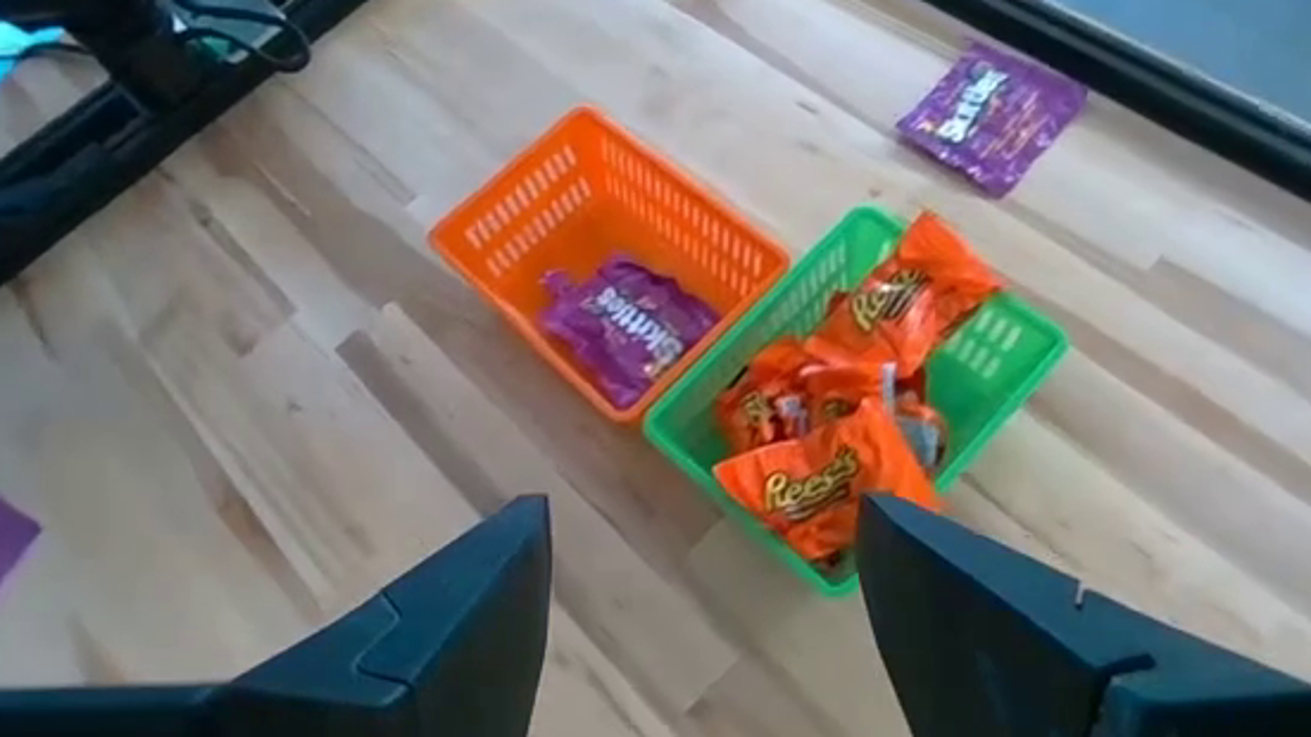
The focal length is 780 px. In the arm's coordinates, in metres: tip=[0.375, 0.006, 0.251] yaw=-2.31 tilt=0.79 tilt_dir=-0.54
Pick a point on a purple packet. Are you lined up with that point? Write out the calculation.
Purple packet: at (629, 317)
Going straight down, the gripper lands at: (786, 668)
Error right in the picture ≈ -0.069 m
Error up in the picture ≈ 0.170 m
Picture right, in the arm's axes = (cos(yaw), sin(yaw)) = (cos(-2.31), sin(-2.31)) = (-0.674, -0.739)
Picture up, in the arm's axes = (-sin(yaw), cos(yaw)) = (0.739, -0.674)
Move = error right × picture right + error up × picture up = -0.069 × (-0.674, -0.739) + 0.170 × (0.739, -0.674) = (0.172, -0.064) m
New position = tip + move = (0.375, 0.006) + (0.172, -0.064) = (0.547, -0.058) m
Distance to move = √(0.172² + (-0.064)²) = 0.184 m
Lined up (within 0.02 m)? 0.184 ≥ 0.02, so no
